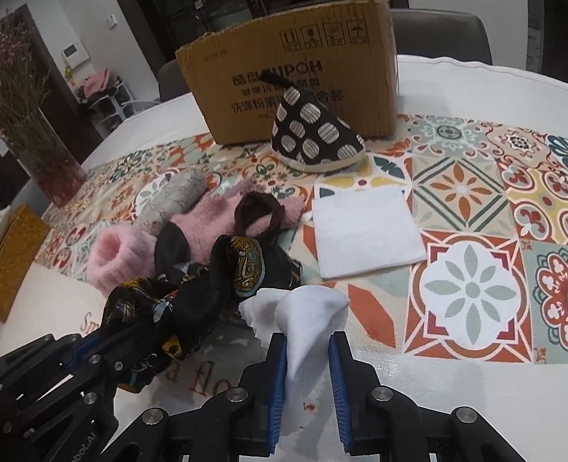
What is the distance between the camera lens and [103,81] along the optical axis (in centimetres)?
145.3

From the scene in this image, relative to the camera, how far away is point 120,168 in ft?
1.632

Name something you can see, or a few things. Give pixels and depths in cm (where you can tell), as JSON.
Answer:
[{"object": "folded white towel", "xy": [363, 231], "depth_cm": 20.3}, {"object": "white zigzag-edged cloth", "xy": [304, 317], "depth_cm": 10.3}, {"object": "round table", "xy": [531, 408]}, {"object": "yellow box", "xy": [8, 263]}]

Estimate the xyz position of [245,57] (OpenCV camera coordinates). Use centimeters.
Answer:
(-4.3, -18.1, 25.0)

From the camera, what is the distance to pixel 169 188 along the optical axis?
1.002 ft

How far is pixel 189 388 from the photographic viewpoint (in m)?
0.167

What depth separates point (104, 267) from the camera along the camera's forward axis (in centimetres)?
20.7

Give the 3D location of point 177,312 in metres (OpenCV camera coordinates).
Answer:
(-0.053, 0.038, 0.125)

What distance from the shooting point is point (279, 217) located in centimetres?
22.0

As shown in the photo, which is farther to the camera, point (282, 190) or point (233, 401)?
point (282, 190)

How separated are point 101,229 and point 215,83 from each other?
0.262 metres

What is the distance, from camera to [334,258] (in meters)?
0.196

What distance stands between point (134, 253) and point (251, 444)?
0.204 m

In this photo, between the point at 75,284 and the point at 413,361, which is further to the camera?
the point at 75,284

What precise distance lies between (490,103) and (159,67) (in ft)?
6.294

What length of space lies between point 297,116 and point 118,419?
11.99 inches

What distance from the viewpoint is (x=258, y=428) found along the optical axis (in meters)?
0.062

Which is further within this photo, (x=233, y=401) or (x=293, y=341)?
(x=293, y=341)
